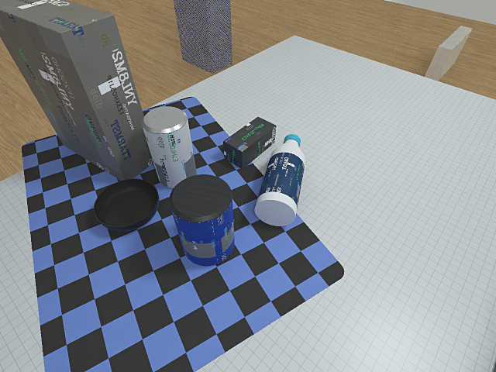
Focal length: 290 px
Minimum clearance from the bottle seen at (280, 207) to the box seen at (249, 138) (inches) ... 1.1 inches
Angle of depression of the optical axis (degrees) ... 48 deg
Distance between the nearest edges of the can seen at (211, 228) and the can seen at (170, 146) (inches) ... 3.3 inches
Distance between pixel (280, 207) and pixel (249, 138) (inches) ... 6.5 inches
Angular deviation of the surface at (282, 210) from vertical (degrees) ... 0 deg
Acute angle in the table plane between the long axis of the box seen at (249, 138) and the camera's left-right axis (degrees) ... 50 deg
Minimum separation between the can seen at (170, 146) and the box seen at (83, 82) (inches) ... 1.0 inches
